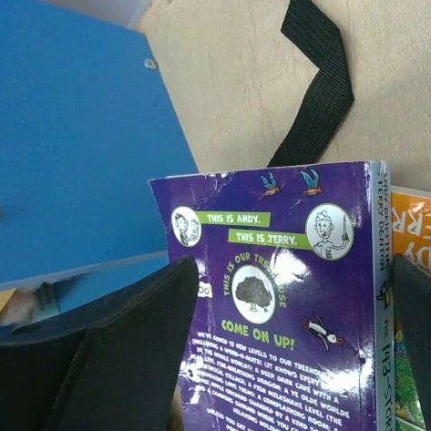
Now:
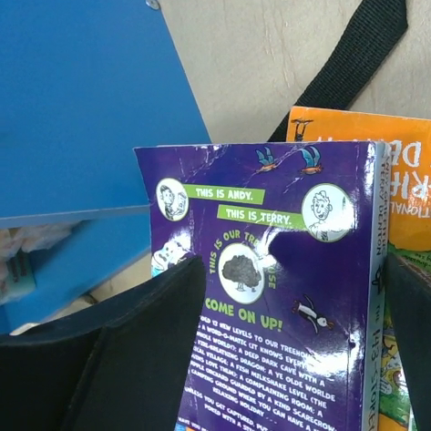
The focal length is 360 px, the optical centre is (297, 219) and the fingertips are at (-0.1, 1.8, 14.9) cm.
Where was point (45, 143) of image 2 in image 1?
[53, 210]
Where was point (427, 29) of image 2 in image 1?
[379, 96]
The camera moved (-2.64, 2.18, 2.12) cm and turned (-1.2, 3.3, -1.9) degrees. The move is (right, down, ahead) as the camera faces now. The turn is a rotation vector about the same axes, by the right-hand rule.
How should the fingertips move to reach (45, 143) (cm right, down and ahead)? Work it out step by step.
Same point in image 1: (53, 210)
Lens distortion: small
With the camera's turn undone = (53, 210) rotated by (1.2, -3.3, 1.9) degrees = (22, 193)
Parallax in y = 193 - 143 = 50 px
Pixels from centre = 193 - 219 = -26 px
Depth = (focal length * move down - pixels from centre * move ahead) / parallax = (360 * 2.18 - (-26) * 2.12) / 50 = (784.8 - (-55.12)) / 50 = 839.92 / 50 = 16.8 cm
Right of the camera: about -12.0 cm
Down from the camera: about -3.6 cm
From the fingertips = (right, down, depth) - fingertips = (-12.0, -3.6, 16.8) - (-0.1, 1.8, 14.9) = (-11.9, -5.4, 1.9) cm
Would the fingertips close on that exact spot? no
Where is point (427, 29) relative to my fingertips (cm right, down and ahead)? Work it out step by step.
Same point in image 1: (379, 96)
Lens distortion: small
With the camera's turn undone = (379, 96) rotated by (1.2, -3.3, 1.9) degrees = (362, 91)
Parallax in x = 362 - 427 = -65 px
Pixels from centre = 362 - 297 = 65 px
Depth = (focal length * move right - pixels from centre * move ahead) / parallax = (360 * (-2.64) - 65 * 2.12) / (-65) = (-950.4 - 137.8) / (-65) = -1088.2 / (-65) = 16.7 cm
Right of the camera: about 6.2 cm
Down from the camera: about -8.9 cm
From the fingertips = (right, down, depth) - fingertips = (6.2, -8.9, 16.7) - (-0.1, 1.8, 14.9) = (6.3, -10.7, 1.8) cm
Would the fingertips close on that exact spot? no
